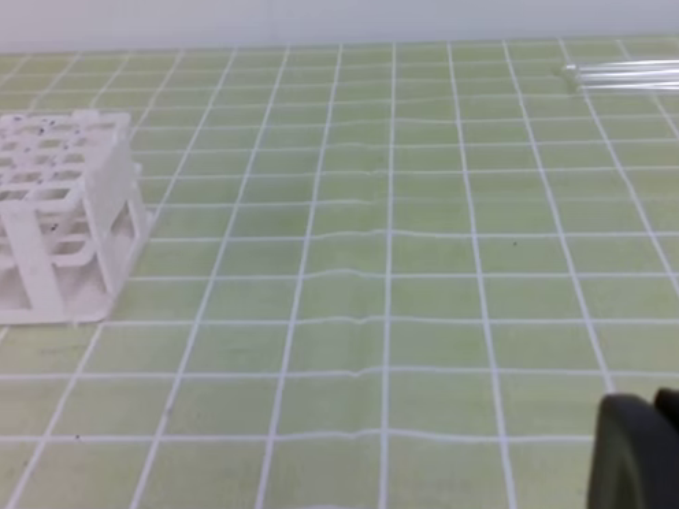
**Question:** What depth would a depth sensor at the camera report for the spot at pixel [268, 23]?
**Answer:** 29.7 inches

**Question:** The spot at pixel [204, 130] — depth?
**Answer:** 23.6 inches

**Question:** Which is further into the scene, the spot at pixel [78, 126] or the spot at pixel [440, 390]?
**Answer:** the spot at pixel [78, 126]

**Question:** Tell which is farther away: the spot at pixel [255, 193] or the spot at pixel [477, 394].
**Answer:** the spot at pixel [255, 193]

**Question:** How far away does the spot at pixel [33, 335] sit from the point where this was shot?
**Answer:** 15.9 inches

